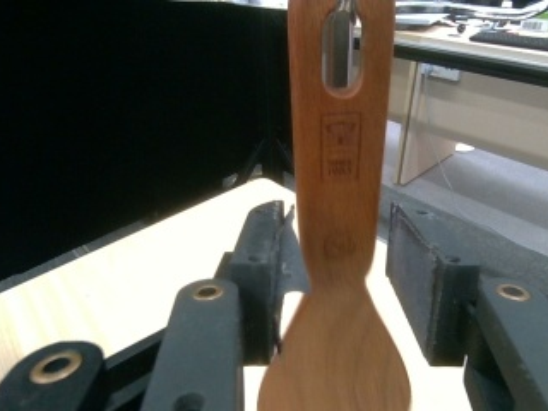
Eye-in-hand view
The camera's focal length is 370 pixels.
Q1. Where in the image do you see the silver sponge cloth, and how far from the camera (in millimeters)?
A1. I don't see any silver sponge cloth in this image.

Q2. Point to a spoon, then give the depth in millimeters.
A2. 339,172, 92mm

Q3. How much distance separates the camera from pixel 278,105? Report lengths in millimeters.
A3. Roughly 1556mm.

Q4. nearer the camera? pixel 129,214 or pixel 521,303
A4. That would be pixel 521,303.

